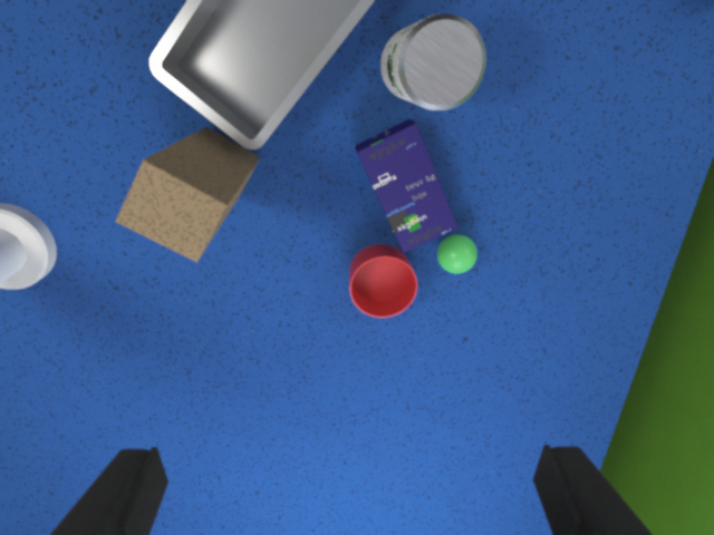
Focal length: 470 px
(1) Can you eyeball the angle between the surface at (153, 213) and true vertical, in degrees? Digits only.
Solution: 90
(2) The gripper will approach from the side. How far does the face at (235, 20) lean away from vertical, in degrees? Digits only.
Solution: 90
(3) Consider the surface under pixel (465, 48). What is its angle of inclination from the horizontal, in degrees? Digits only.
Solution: 0
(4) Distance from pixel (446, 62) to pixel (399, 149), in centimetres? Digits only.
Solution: 11.3
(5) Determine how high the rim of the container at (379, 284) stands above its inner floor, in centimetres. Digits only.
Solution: 3.6
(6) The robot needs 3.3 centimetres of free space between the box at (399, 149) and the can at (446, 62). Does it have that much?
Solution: No
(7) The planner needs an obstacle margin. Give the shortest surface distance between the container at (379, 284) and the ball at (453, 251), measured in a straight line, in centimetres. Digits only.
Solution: 3.0
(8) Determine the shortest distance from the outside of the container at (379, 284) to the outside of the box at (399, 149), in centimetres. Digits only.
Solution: 0.7
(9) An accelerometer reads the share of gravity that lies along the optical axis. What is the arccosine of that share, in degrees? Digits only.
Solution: 23
